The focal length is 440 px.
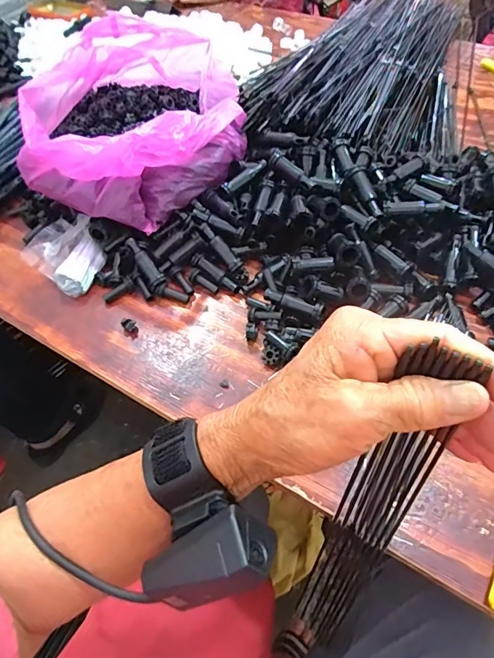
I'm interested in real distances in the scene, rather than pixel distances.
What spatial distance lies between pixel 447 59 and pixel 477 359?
79.9cm

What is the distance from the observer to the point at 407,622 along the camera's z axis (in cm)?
44.4

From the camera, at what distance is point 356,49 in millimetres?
664

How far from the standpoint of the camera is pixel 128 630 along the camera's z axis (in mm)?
441

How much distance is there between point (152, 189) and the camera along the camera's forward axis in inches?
19.97

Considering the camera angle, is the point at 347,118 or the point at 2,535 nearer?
the point at 2,535

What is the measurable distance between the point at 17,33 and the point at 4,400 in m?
0.77

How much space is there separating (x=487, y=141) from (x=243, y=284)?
1.448ft

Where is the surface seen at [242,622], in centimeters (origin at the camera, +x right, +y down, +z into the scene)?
(-0.5, 31.7, 47.8)

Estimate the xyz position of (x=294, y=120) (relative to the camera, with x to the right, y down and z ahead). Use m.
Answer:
(0.060, -0.262, 0.557)

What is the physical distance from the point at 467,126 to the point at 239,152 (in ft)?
1.20

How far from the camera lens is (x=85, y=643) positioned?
0.45 m

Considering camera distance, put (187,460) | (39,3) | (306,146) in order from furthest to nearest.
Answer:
1. (39,3)
2. (306,146)
3. (187,460)

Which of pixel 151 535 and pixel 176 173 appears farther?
pixel 176 173

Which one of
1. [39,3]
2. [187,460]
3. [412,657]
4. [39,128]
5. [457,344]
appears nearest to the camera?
[457,344]

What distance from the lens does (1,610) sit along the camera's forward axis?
23.1 centimetres

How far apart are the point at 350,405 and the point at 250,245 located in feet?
1.16

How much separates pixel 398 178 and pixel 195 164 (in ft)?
0.78

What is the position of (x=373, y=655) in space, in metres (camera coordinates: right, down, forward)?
(0.126, 0.326, 0.441)

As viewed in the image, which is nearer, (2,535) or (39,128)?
(2,535)

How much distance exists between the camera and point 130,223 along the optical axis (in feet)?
1.68

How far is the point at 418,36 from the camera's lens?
2.421 ft

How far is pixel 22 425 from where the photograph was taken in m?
1.04
